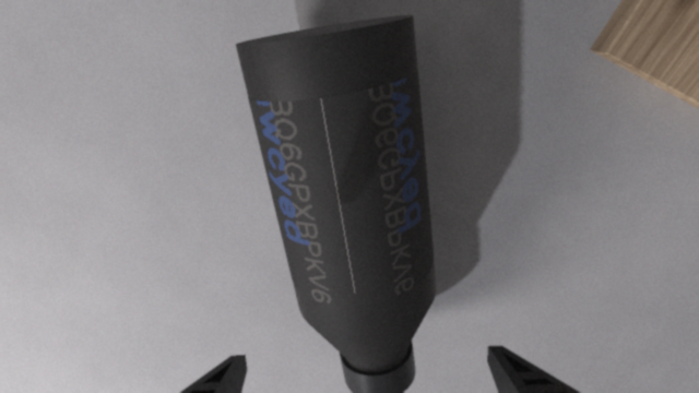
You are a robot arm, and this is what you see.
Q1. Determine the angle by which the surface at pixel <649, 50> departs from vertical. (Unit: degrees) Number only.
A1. 90

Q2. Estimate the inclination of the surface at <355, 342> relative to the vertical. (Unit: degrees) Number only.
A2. 63

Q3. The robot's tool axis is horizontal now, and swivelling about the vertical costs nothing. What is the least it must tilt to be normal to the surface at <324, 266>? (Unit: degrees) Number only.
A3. 69

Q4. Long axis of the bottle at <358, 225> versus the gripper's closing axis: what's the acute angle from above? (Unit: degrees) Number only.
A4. 84

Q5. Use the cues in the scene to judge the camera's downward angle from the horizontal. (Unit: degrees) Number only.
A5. 66

